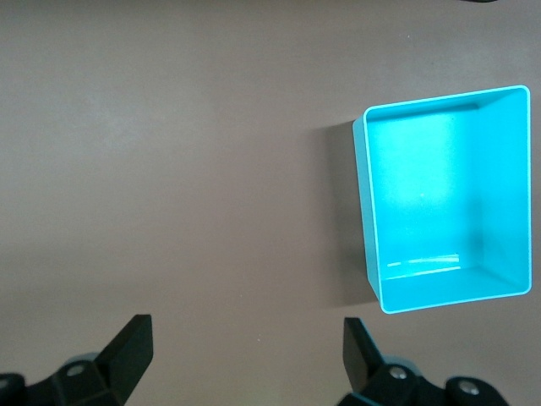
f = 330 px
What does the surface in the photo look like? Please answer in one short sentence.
It is a smooth, plain, greyish-brown surface.

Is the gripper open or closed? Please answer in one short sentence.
The gripper is open.

Along the viewing direction, how far away is the surface at (297, 386) in metres?
Maybe 0.665m.

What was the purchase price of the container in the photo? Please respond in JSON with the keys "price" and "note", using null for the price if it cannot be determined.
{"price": null, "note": "The purchase price of the container cannot be determined from the photo."}

Estimate depth: the surface at (462, 206). Measure in metres.
0.609m, roughly.

What's the additional depth of the surface at (478, 319) compared with the empty bin at (507, 292) in metres?
Estimated 0.123m.

